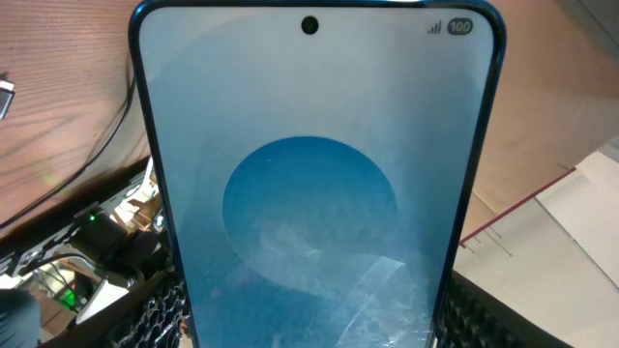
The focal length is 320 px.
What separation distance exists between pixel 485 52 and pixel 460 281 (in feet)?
0.183

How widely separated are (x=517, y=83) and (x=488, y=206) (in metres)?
0.333

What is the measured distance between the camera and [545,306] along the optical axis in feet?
7.248

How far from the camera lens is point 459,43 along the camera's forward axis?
61 millimetres

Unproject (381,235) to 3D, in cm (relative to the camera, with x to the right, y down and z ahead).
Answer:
(1.8, 1.5, 7.9)

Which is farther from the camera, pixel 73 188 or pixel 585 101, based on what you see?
pixel 585 101

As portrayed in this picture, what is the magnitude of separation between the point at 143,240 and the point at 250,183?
0.487 m

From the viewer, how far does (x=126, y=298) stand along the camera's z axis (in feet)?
0.237

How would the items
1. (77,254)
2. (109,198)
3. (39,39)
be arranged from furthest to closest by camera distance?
(109,198) > (77,254) > (39,39)

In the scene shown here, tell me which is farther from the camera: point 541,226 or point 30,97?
point 541,226

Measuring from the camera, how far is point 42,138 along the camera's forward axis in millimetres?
303

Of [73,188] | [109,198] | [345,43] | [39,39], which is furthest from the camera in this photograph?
[109,198]

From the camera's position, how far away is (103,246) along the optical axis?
471mm

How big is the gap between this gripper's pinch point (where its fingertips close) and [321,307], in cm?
0.9

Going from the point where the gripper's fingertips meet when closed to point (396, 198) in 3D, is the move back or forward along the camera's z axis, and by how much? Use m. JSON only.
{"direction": "back", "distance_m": 0.020}

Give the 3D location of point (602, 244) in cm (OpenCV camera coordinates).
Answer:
(191.9, 46.1, 205.7)

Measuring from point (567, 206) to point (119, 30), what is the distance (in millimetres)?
3017

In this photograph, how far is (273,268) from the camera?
0.275 feet

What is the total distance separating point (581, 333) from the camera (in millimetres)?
1948

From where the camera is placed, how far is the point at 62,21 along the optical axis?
8.92 inches

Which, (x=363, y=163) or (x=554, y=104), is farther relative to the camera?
(x=554, y=104)

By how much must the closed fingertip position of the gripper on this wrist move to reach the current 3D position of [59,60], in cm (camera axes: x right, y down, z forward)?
(-20.2, -12.5, 15.5)

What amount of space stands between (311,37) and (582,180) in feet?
9.976

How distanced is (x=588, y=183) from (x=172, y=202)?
118.77 inches

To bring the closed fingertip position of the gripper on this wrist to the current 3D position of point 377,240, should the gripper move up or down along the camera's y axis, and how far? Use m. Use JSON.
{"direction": "up", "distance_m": 0.017}

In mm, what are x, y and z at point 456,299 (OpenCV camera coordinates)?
(37, 32, 79)

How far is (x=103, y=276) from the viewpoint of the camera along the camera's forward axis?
49.1 centimetres
